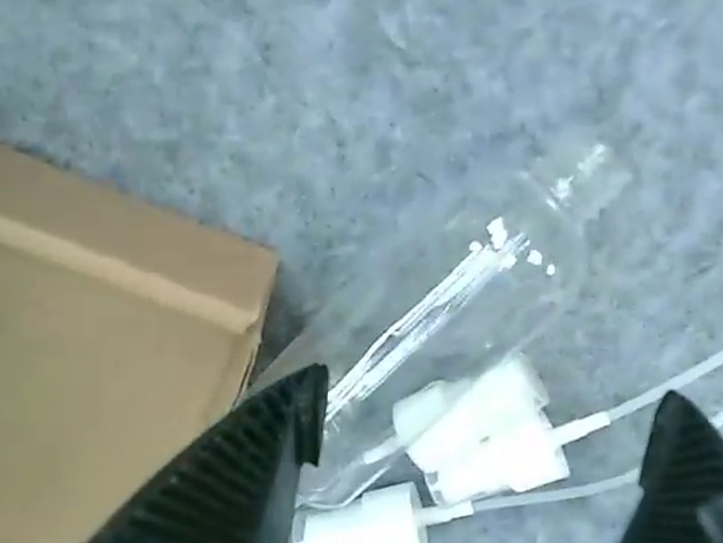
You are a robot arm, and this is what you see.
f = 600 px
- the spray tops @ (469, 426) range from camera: 6.8 inches
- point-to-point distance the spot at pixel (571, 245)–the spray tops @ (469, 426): 2.3 inches
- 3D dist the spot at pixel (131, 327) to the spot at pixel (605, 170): 5.5 inches
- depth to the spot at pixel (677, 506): 3.4 inches
